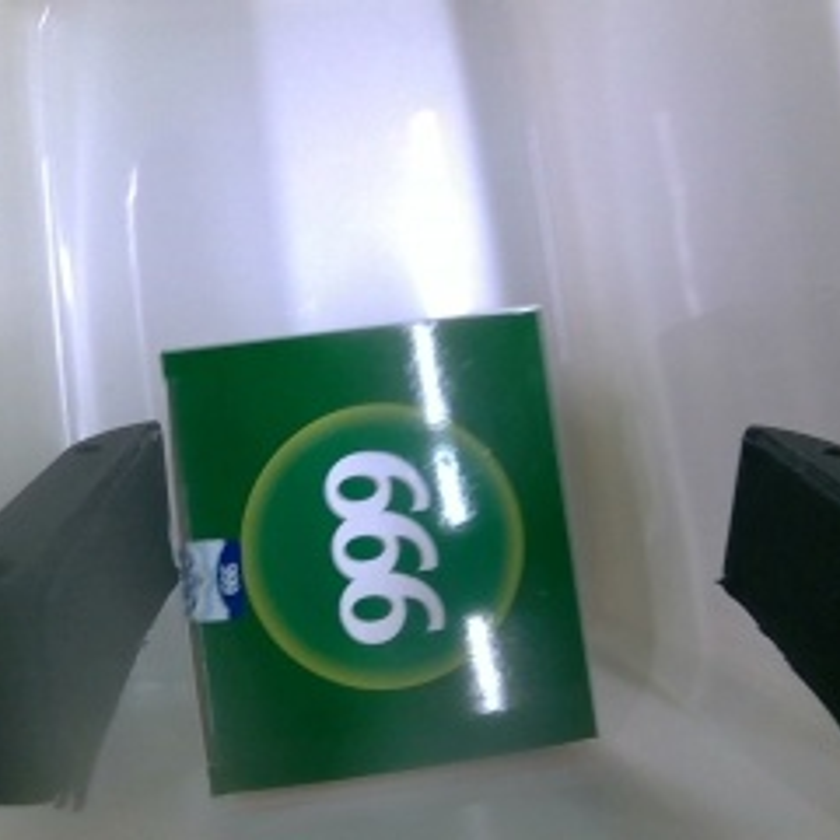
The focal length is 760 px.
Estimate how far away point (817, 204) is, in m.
0.233
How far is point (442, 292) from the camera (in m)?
0.227
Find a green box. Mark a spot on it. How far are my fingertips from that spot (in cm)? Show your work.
Where the fingertips would meet: at (439, 478), depth ≈ 11.2 cm
Green box: at (379, 554), depth ≈ 14.3 cm
Forward = object depth - fingertip depth = 14.3 - 11.2 = 3.1 cm
Right of the fingertips ≈ -0.9 cm
Down from the fingertips ≈ 1.7 cm
Distance = √(forward² + right² + down²) = √(3.1² + (-0.9)² + 1.7²) = 3.6 cm
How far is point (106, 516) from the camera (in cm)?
7.9
